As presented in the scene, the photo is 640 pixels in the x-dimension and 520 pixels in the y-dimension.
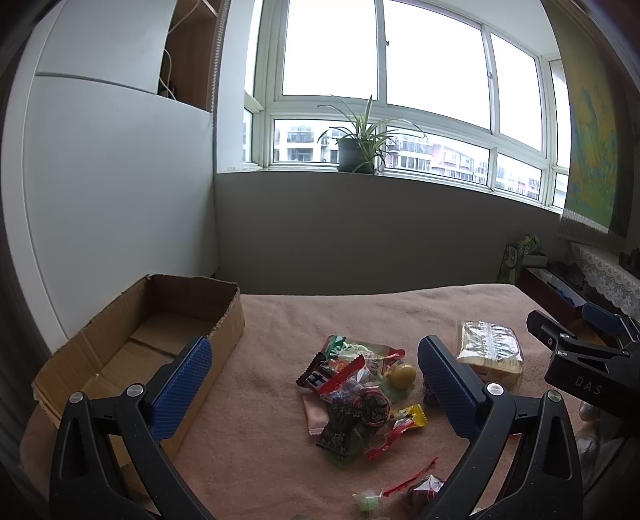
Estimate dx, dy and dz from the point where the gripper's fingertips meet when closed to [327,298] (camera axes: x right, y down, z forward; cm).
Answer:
(2.0, 1.8, 26.4)

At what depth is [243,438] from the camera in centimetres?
17.4

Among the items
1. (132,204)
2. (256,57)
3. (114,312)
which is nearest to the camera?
(114,312)

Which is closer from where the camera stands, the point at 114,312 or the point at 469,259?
the point at 114,312

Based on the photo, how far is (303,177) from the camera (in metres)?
0.712

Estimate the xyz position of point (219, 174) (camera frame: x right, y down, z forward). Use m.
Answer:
(-0.307, -0.289, 0.703)

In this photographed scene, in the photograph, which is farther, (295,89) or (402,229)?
(295,89)

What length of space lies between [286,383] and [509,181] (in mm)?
2071

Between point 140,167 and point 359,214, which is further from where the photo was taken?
point 359,214

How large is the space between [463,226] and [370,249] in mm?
365

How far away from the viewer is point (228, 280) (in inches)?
33.17

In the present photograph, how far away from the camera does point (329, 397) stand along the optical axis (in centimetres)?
18.8

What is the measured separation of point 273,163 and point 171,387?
152.6 centimetres

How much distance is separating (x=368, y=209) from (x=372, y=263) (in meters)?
0.184

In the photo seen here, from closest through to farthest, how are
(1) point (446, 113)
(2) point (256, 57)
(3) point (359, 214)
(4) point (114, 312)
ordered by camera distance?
1. (4) point (114, 312)
2. (3) point (359, 214)
3. (2) point (256, 57)
4. (1) point (446, 113)

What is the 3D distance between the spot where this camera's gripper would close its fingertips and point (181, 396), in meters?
0.078

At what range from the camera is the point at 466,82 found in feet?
3.726

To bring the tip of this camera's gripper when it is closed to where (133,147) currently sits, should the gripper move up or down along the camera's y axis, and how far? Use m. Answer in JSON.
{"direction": "up", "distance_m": 0.247}

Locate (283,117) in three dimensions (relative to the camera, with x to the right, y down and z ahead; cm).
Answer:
(-19.5, -89.3, 128.5)

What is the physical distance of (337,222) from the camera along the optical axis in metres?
0.764

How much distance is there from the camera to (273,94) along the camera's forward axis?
1.201m

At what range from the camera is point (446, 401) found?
6.9 centimetres

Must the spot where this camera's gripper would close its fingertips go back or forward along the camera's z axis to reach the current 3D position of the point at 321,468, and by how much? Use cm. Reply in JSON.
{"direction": "forward", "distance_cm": 2.2}

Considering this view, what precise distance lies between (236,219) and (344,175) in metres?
0.368

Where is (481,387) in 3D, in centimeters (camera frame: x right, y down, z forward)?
(5.5, 4.0, 6.0)

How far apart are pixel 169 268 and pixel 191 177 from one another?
25.0 centimetres

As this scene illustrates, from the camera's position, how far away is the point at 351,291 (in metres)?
0.856
